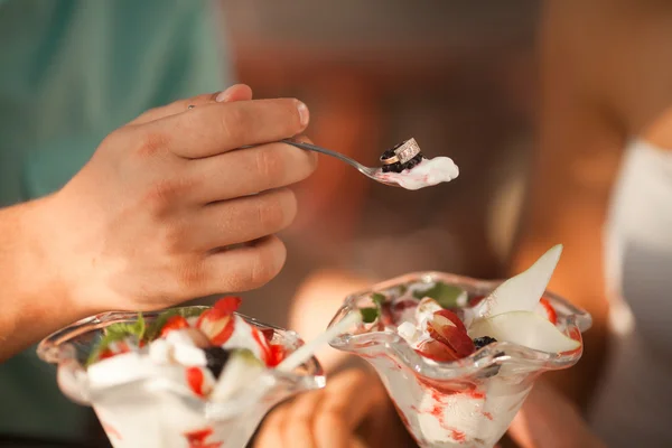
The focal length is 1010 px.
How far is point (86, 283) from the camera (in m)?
0.583
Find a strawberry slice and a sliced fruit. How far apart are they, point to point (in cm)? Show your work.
Strawberry slice: pixel (450, 333), depth ~ 53.3 cm
Sliced fruit: pixel (524, 332), depth ~ 53.7 cm
Offset across the image ~ 4.0 cm
Depth offset = 53.7 - 53.3 = 0.4 cm
Straight-line distance = sqrt(offset across the image**2 + depth offset**2) = sqrt(4.0**2 + 0.4**2) = 4.0 cm
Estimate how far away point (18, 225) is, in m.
0.594
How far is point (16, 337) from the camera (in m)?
0.607
